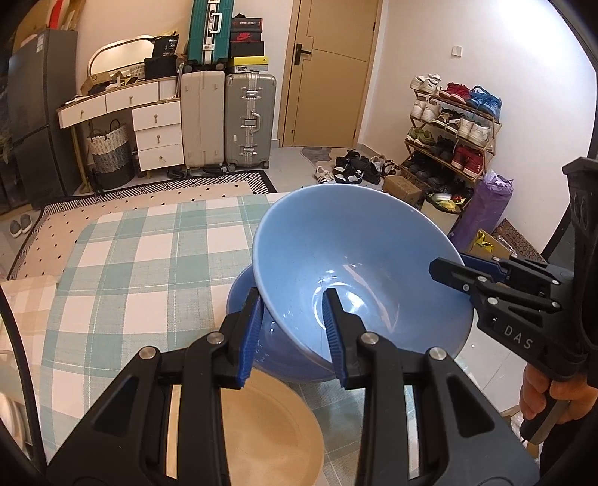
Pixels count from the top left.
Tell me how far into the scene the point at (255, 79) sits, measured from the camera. 153 cm
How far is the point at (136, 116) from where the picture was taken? 136 cm
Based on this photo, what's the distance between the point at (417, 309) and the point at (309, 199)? 16 cm
